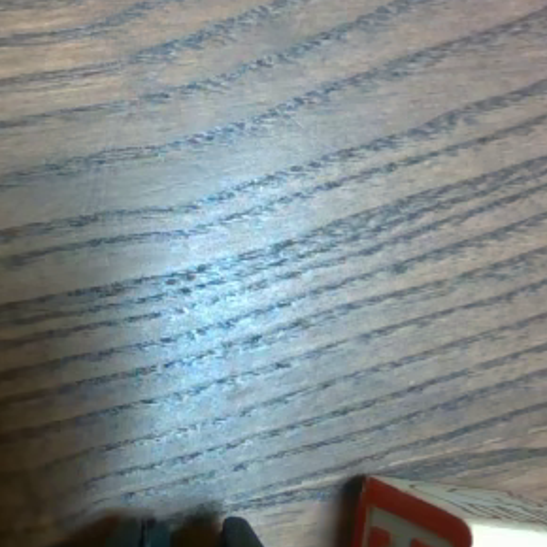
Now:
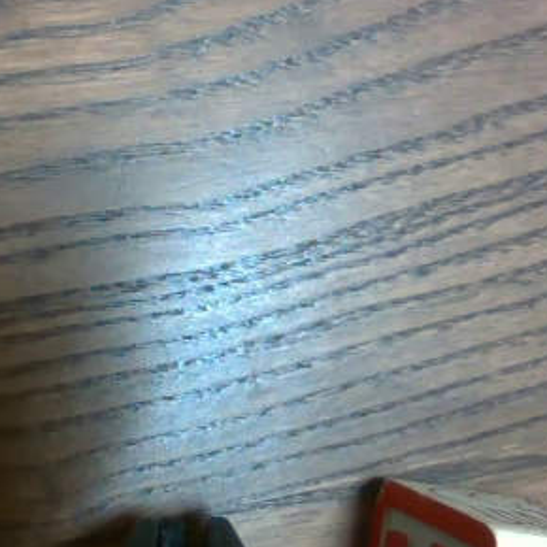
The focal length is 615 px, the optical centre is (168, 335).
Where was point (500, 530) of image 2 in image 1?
[476, 525]
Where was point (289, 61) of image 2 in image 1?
[260, 62]
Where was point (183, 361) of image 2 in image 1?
[162, 364]
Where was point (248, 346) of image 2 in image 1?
[226, 347]
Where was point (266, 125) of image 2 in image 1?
[239, 127]
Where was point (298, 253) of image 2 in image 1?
[275, 253]
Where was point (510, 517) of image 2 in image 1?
[488, 512]
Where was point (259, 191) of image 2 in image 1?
[233, 193]
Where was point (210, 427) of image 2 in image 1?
[190, 429]
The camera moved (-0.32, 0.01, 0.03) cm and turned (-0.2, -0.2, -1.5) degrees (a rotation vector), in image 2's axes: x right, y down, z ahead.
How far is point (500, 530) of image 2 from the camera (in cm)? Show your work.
Match in image 1: (476, 525)
Lens distortion: small
Without the rotation = (476, 525) rotated by (0.2, 0.2, 1.5) degrees = (473, 531)
Parallax in x = 473 − 500 = -27 px
Pixels from centre = 473 − 168 = 305 px
Depth = (focal length × move right − pixels from centre × move ahead) / parallax = (615 × (-0.32) − 305 × 0.03) / (-27) = (-196.8 − 9.15) / (-27) = -205.95 / (-27) = 7.6 cm
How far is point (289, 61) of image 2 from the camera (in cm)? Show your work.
Match in image 1: (260, 62)
Lens distortion: small
Without the rotation = (260, 62) rotated by (0.2, 0.2, 1.5) degrees = (269, 62)
Parallax in x = 269 − 289 = -20 px
Pixels from centre = 269 − 168 = 101 px
Depth = (focal length × move right − pixels from centre × move ahead) / parallax = (615 × (-0.32) − 101 × 0.03) / (-20) = (-196.8 − 3.03) / (-20) = -199.83 / (-20) = 10.0 cm
